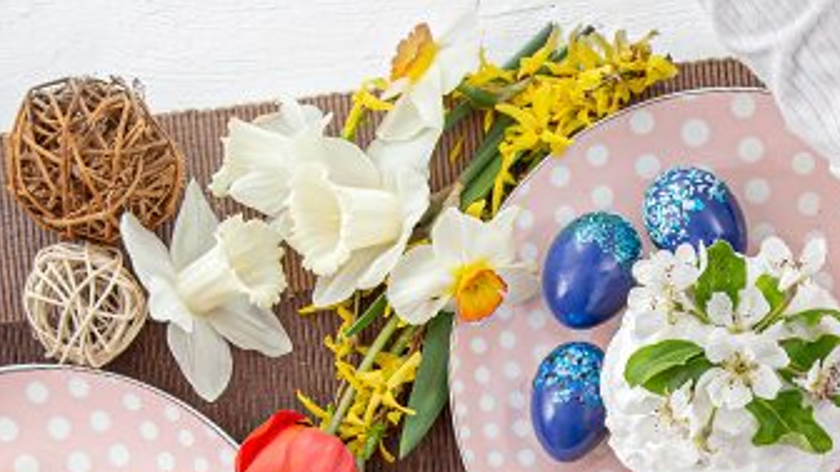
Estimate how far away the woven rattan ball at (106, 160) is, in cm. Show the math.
Endpoints: (6, 160), (184, 160)
Actual size ~ 10.0 cm
Size in pixels = 184 - 6 = 178 px
Focal length ~ 1240 px
Distance = focal length * actual size / size in pixels = 1240 * 10.0 / 178 = 69.7 cm
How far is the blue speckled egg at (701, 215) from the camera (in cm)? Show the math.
Endpoints: (642, 213), (743, 213)
Actual size ~ 5.7 cm
Size in pixels = 743 - 642 = 101 px
Distance = focal length * actual size / size in pixels = 1240 * 5.7 / 101 = 70.0 cm
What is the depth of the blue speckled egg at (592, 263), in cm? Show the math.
Endpoints: (590, 212), (590, 329)
Actual size ~ 6.7 cm
Size in pixels = 329 - 212 = 117 px
Distance = focal length * actual size / size in pixels = 1240 * 6.7 / 117 = 71.0 cm
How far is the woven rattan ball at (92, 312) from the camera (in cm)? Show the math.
Endpoints: (22, 304), (147, 304)
Actual size ~ 7.3 cm
Size in pixels = 147 - 22 = 125 px
Distance = focal length * actual size / size in pixels = 1240 * 7.3 / 125 = 72.4 cm
